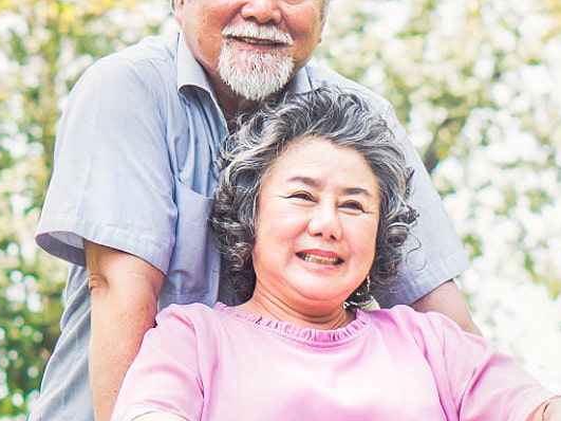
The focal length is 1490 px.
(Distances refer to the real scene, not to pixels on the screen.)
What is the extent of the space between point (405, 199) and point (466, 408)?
275mm

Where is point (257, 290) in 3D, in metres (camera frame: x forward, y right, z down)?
(1.84, -0.03, 0.10)

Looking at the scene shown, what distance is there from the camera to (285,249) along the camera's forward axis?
1773 mm

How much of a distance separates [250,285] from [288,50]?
1.03ft

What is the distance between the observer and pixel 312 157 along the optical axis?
179 cm

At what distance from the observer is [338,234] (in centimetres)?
177

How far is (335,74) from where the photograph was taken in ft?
7.31

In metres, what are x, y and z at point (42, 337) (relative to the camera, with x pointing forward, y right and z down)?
(5.86, -0.93, 0.51)

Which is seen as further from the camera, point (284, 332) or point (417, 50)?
point (417, 50)

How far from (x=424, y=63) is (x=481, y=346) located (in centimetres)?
459

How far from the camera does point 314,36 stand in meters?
1.99

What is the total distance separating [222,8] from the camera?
193cm

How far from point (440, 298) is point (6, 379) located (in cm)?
409

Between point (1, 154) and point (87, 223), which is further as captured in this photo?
point (1, 154)

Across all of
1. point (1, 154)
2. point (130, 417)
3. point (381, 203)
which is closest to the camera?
point (130, 417)

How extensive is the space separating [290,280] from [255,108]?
33 centimetres

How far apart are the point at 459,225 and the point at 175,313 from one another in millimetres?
5728

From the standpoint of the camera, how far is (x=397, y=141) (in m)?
1.95

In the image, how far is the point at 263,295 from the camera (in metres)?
1.83

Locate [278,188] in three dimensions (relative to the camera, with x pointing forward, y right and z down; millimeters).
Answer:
(1788, -4, -26)

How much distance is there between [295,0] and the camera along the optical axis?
195 cm

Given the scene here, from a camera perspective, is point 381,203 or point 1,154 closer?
point 381,203

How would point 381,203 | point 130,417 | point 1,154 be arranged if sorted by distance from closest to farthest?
point 130,417
point 381,203
point 1,154
